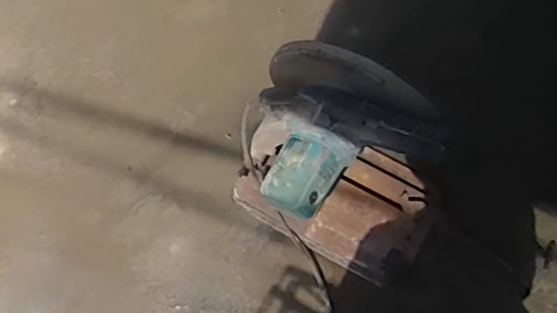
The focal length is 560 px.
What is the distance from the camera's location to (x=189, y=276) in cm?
131.4

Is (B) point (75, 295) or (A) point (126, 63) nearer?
(B) point (75, 295)

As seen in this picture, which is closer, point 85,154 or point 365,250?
point 365,250

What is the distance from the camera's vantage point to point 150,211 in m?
1.356

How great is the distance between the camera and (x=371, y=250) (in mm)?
1254

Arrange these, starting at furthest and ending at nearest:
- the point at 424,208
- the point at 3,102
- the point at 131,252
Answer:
the point at 3,102
the point at 131,252
the point at 424,208

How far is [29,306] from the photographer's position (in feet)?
4.255

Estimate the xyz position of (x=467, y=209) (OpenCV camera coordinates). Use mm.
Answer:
(443, 123, 1312)

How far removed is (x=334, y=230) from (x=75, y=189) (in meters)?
0.650

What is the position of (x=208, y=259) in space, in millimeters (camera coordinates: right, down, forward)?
(-165, 243, 1326)

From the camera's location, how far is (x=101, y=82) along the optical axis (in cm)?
147.6

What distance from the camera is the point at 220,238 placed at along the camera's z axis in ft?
4.383

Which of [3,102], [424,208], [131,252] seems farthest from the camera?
[3,102]

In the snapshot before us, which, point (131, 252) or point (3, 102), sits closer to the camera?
point (131, 252)

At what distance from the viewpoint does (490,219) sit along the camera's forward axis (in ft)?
4.343

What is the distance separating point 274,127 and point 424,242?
432 millimetres

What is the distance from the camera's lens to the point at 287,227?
1296 millimetres

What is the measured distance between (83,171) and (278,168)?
636 millimetres

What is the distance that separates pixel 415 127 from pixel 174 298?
74.6cm

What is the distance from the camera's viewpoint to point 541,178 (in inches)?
55.97

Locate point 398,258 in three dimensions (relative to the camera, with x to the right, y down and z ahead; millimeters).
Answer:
(270, 229, 1260)

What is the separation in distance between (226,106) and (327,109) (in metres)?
0.543

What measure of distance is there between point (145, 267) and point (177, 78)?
0.487 metres
